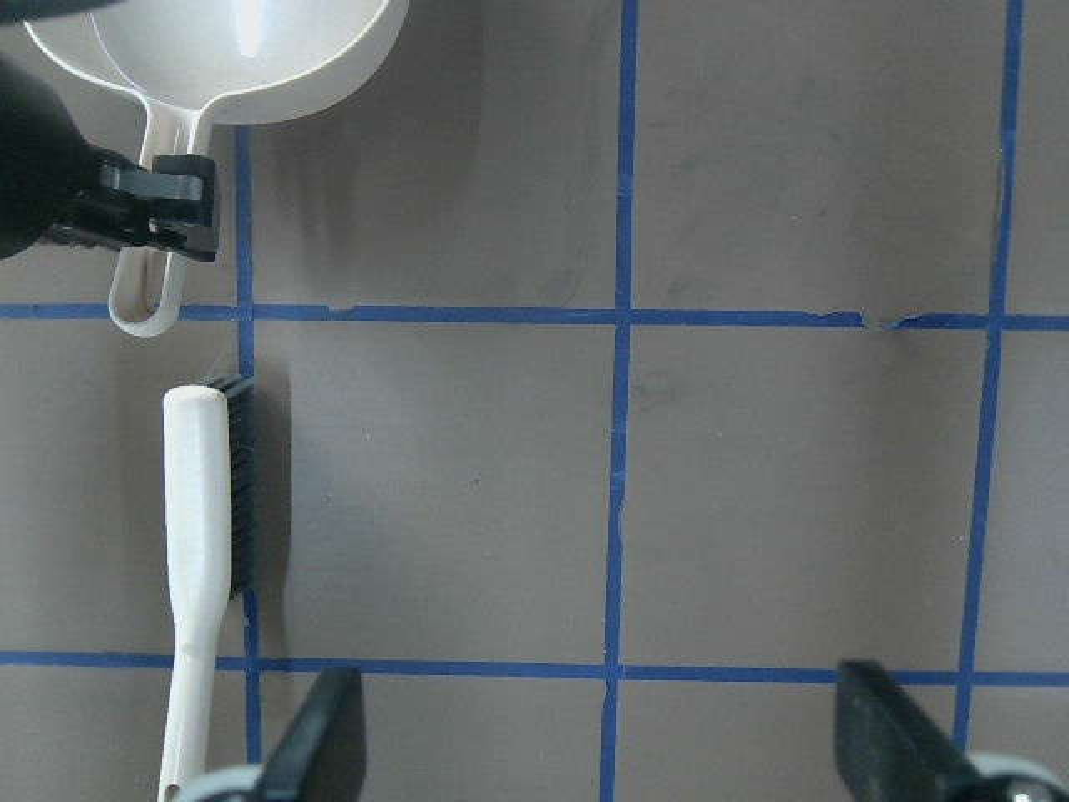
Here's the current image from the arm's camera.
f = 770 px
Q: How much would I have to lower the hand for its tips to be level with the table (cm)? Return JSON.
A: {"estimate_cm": 34.8}
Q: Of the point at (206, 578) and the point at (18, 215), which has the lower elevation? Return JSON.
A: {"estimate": "point at (206, 578)"}
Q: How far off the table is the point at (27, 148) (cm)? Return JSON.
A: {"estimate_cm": 22.9}
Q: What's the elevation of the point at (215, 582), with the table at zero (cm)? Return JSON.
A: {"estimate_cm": 5.3}
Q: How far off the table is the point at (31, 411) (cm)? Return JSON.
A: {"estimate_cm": 0.0}
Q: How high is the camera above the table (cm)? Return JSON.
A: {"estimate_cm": 50.0}
